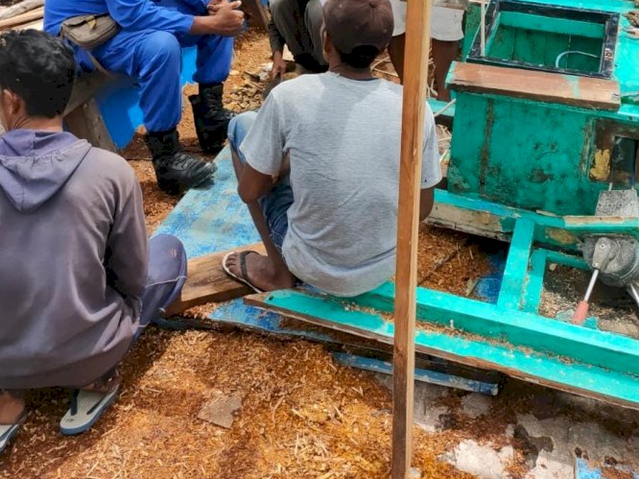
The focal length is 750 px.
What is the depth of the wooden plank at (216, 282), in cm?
288.9
